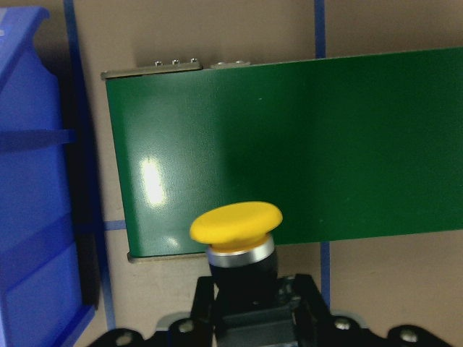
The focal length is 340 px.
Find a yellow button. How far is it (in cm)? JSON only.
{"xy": [235, 227], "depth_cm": 14.9}
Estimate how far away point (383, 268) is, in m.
0.366
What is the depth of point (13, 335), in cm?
24.3
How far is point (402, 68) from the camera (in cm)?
26.2
